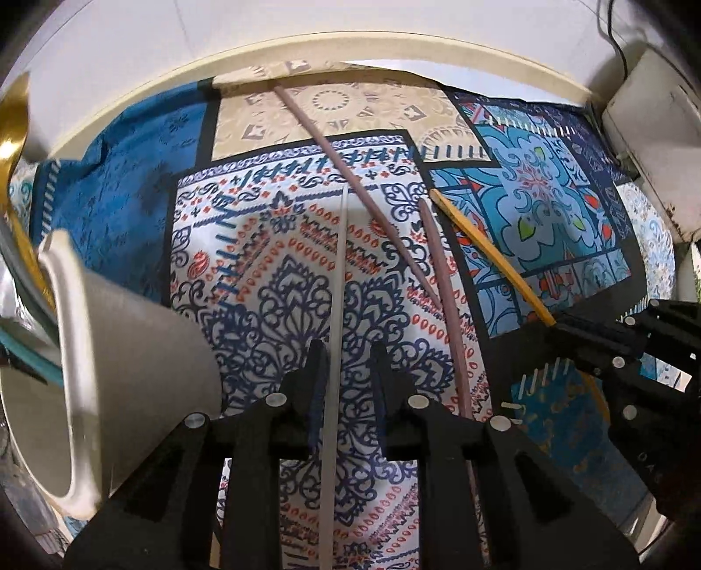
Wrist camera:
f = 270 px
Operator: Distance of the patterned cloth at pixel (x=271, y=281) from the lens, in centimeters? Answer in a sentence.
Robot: In camera coordinates, the patterned cloth at pixel (x=271, y=281) has a depth of 13.8 centimeters.
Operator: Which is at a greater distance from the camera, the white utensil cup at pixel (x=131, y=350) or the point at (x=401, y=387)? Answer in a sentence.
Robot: Out of the white utensil cup at pixel (x=131, y=350) and the point at (x=401, y=387), the one further from the camera is the point at (x=401, y=387).
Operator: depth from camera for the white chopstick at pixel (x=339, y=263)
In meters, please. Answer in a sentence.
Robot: The camera sees the white chopstick at pixel (x=339, y=263) at a depth of 0.141 meters.
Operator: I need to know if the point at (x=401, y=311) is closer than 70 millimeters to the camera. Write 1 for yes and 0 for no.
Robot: 0
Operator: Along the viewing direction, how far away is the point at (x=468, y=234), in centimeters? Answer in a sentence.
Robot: From where the picture was taken, the point at (x=468, y=234) is about 14.9 centimeters away.
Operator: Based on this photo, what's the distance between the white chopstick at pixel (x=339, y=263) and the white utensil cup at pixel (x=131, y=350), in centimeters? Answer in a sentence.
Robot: Measured in 3D, the distance from the white chopstick at pixel (x=339, y=263) to the white utensil cup at pixel (x=131, y=350) is 10.6 centimeters.
